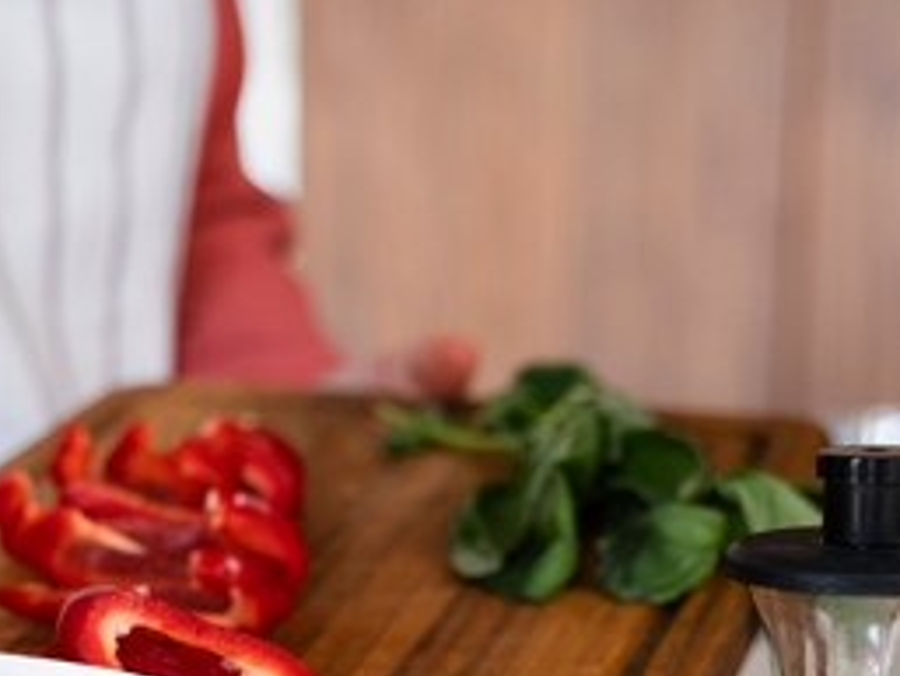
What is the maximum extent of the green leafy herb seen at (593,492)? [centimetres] 12.7 centimetres
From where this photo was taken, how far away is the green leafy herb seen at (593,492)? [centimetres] 123.4 centimetres
